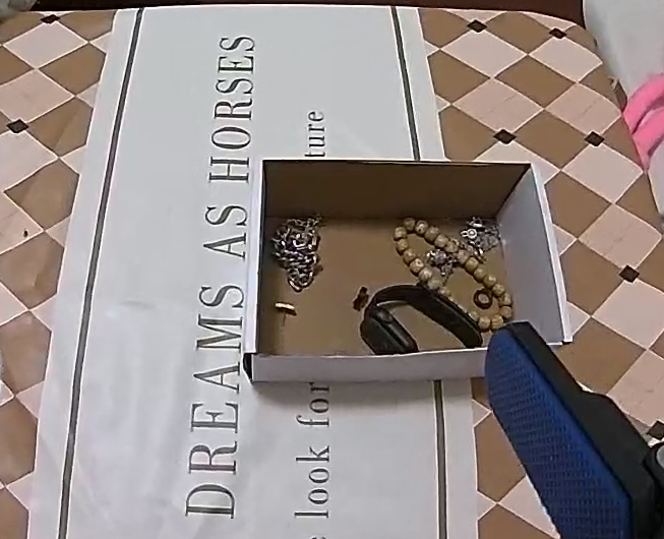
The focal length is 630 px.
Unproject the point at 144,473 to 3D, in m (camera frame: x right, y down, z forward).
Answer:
(-0.107, 0.126, 0.352)

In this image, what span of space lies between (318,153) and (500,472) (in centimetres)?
25.8

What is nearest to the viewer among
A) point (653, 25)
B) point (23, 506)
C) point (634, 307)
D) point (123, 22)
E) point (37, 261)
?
point (23, 506)

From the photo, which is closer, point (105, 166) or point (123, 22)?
point (105, 166)

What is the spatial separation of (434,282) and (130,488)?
0.759 feet

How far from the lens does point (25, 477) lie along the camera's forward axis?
338mm

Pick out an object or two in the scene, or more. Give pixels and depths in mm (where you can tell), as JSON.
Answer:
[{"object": "silver chain", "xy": [300, 249]}, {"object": "black band", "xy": [411, 320]}, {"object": "shallow white cardboard box", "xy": [538, 241], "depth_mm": 373}, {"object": "checkered cloth", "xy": [49, 170], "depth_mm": 423}, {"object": "wooden bead bracelet", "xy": [442, 259]}]

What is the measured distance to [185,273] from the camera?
40.5cm

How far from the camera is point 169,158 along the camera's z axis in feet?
1.438

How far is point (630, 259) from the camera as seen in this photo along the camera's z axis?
442mm

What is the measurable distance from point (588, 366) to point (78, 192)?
0.380 metres

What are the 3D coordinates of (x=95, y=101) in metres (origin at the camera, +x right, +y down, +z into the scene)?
(-0.185, -0.129, 0.451)

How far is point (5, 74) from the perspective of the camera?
453 mm

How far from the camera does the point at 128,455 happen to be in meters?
0.354

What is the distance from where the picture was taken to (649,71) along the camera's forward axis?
849mm

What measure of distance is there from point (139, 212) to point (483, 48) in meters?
0.323

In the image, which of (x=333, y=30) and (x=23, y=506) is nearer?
(x=23, y=506)

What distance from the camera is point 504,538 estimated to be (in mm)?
358
